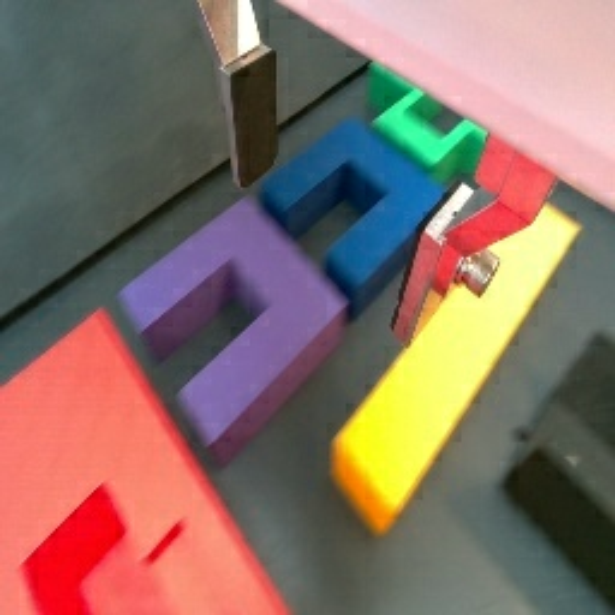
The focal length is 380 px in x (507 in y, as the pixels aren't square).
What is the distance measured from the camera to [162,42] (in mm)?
291

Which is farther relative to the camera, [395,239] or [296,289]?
[395,239]

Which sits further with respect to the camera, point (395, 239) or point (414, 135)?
point (414, 135)

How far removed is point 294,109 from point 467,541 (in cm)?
30.0

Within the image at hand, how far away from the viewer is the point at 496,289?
0.23m

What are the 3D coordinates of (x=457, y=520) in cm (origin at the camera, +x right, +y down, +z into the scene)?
(8.5, 8.5, 20.2)

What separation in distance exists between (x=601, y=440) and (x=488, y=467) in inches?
2.61

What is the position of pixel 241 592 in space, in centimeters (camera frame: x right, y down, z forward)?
(-2.2, 7.8, 13.9)

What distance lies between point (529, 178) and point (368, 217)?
0.18m

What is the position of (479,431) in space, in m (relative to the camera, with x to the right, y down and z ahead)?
(0.108, 0.055, 0.225)

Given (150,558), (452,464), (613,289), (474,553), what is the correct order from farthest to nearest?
(613,289)
(452,464)
(474,553)
(150,558)

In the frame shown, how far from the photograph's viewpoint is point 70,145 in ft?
0.86

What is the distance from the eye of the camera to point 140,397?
0.17 meters

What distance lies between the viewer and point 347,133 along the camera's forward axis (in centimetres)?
30.5

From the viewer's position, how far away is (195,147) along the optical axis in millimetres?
310

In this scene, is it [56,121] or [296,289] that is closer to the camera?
[296,289]

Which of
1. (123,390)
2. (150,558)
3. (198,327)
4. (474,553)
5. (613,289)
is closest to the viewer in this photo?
(150,558)

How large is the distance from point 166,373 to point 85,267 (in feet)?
0.33

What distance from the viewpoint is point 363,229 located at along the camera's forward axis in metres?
0.26

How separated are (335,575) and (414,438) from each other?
0.07m

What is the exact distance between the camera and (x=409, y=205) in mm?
268

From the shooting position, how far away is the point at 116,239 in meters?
0.29

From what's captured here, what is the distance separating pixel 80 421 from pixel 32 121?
177 millimetres
